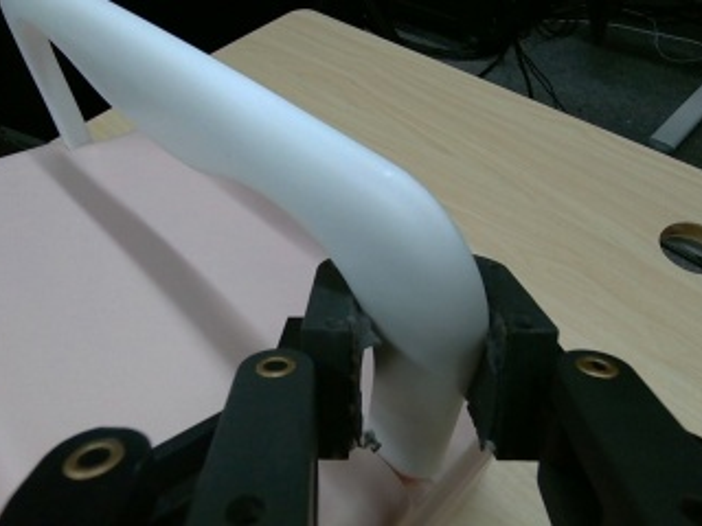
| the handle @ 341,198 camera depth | 77 mm |
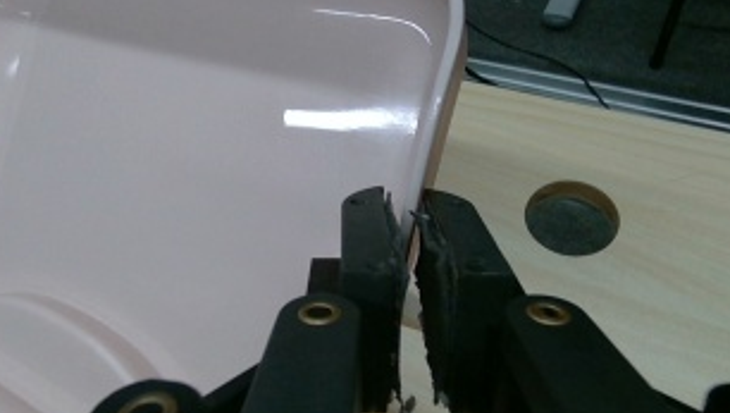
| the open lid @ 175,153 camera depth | 190 mm |
